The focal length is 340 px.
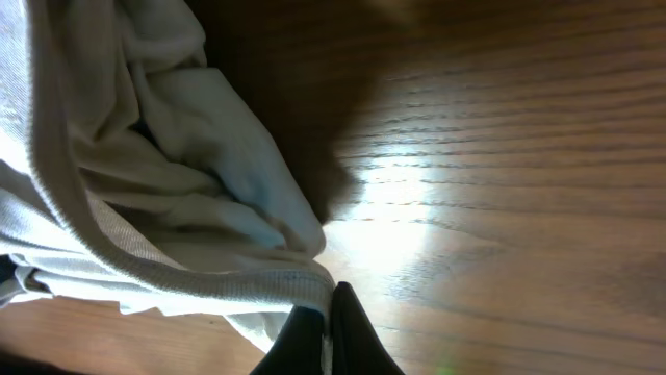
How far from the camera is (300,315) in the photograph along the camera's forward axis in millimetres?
73

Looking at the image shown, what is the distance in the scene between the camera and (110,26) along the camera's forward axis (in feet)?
0.338

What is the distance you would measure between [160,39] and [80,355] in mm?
354

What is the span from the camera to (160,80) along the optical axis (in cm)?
11.8

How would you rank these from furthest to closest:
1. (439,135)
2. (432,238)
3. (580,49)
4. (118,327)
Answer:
(118,327)
(432,238)
(439,135)
(580,49)

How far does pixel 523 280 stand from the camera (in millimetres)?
151

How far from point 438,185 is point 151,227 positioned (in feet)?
0.364

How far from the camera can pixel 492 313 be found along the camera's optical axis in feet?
0.545

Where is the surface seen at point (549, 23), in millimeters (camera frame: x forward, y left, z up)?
(98, -64, 48)

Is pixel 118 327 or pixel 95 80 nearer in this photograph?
pixel 95 80

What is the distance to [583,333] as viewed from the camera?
160mm

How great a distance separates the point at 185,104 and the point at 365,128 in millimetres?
66

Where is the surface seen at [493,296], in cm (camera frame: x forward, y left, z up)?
(16.0, -7.8, -5.3)

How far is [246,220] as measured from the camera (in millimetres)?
127

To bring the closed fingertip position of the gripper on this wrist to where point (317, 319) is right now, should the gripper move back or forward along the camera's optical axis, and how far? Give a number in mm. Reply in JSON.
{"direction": "back", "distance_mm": 23}

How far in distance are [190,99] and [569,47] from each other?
123mm

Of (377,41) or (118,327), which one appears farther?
(118,327)

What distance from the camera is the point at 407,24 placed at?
0.349ft

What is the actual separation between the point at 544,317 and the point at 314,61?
15.7cm

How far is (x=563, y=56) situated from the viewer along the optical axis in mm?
101

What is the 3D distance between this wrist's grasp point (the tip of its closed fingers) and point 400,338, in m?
0.120

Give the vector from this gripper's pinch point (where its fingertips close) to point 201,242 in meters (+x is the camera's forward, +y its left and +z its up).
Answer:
(0.030, 0.047, 0.014)

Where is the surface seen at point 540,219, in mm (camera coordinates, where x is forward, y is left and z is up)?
(133, -83, -13)

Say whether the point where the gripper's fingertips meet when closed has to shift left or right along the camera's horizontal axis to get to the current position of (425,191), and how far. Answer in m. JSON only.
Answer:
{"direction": "right", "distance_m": 0.039}

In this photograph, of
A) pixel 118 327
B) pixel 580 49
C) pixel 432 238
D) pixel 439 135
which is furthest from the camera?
pixel 118 327

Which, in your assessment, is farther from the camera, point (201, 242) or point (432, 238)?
point (432, 238)

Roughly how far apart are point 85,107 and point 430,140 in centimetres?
11.5
